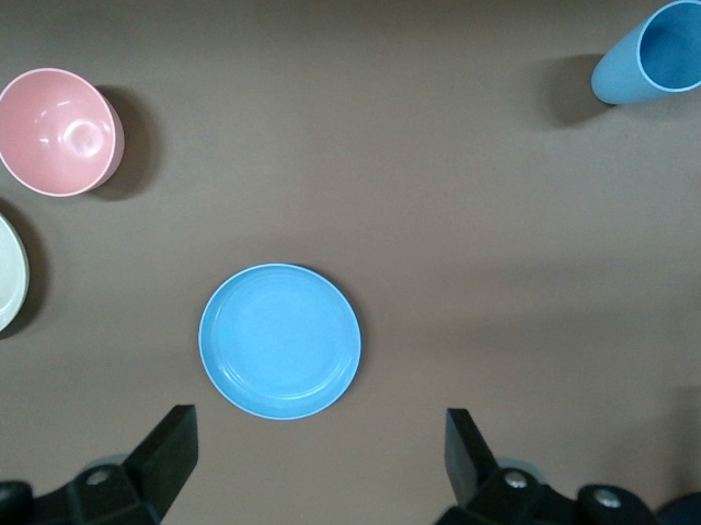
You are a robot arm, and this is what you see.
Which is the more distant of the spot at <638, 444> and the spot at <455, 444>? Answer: The spot at <638, 444>.
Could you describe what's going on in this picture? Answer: A few dishes are spread out on a plain grayish-beige surface, including a pink bowl, a blue plate, a blue cup and a whitish dish that is partly out of view. Black gripper fingers reach in from the bottom edge, and they aren't holding anything.
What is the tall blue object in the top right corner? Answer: A cup
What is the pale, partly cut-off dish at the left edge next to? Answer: The pink bowl
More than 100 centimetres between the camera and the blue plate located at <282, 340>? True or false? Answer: False.
